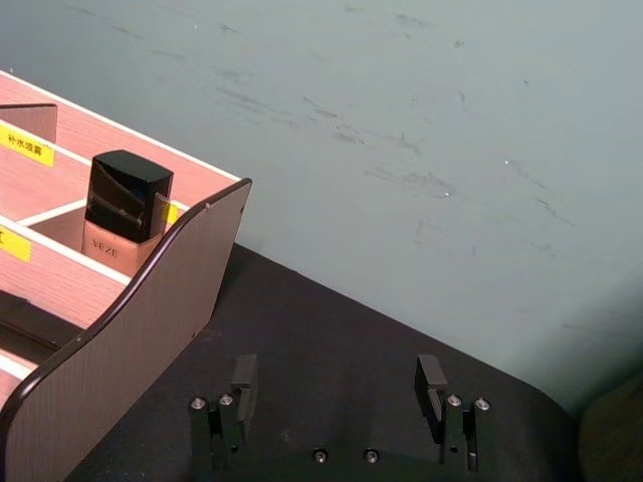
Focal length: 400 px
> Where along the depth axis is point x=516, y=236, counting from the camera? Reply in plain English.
Maybe 40.5 cm.
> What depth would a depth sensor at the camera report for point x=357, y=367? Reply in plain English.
That's 36.2 cm.
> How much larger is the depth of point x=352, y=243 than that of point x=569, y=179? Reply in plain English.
Looks like 8.2 cm.
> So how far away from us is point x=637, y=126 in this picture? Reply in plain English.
It's roughly 34.5 cm from the lens.
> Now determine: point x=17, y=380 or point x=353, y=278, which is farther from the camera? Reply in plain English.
Farther: point x=353, y=278
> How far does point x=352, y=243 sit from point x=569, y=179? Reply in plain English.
Close to 22.5 cm.
